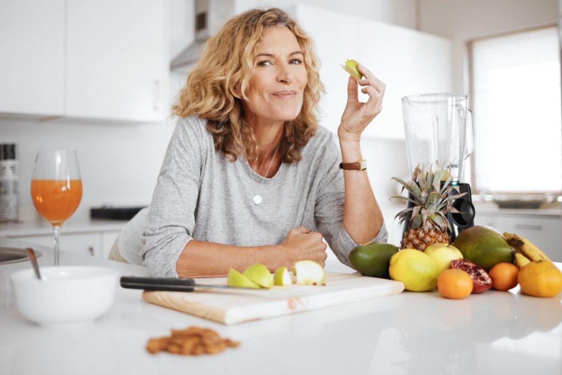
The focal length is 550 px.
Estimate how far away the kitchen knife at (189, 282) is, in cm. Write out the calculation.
Opposite edges: (120, 282), (258, 288)
Real span across the view ≈ 23.0 cm
Span in pixels = √((258 − 120)² + (288 − 282)²) = 138 px
Depth = focal length × real span ÷ span in pixels = 550 × 23.0 ÷ 138 = 91.7 cm
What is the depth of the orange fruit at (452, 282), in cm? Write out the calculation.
Opposite edges: (436, 284), (473, 284)
Real span across the view ≈ 6.4 cm
Span in pixels = 473 − 436 = 37 px
Depth = focal length × real span ÷ span in pixels = 550 × 6.4 ÷ 37 = 95.1 cm
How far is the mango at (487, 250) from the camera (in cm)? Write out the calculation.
Opposite edges: (459, 233), (513, 262)
Real span across the view ≈ 12.0 cm
Span in pixels = √((513 − 459)² + (262 − 233)²) = 61 px
Depth = focal length × real span ÷ span in pixels = 550 × 12.0 ÷ 61 = 108.2 cm
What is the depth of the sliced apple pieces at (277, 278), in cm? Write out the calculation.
Opposite edges: (226, 279), (324, 272)
Real span across the view ≈ 17.4 cm
Span in pixels = √((324 − 226)² + (279 − 272)²) = 98 px
Depth = focal length × real span ÷ span in pixels = 550 × 17.4 ÷ 98 = 97.7 cm
